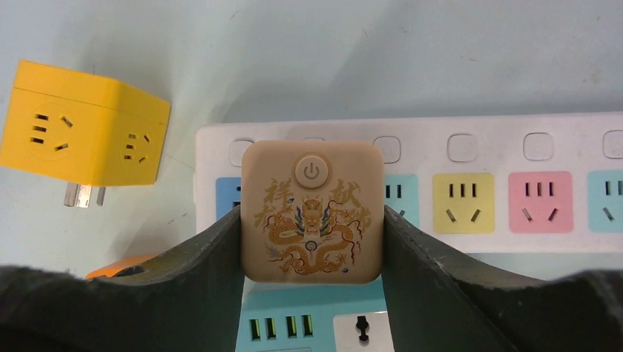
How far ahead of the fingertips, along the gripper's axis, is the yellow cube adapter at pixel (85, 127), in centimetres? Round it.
4
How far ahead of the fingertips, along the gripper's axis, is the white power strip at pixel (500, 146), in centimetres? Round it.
4
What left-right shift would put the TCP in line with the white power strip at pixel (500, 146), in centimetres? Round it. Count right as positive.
11
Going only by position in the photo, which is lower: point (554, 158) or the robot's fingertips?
the robot's fingertips
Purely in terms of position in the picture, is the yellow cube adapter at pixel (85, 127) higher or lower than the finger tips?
higher
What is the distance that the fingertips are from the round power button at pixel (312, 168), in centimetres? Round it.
4
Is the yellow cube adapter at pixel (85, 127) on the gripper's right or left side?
left
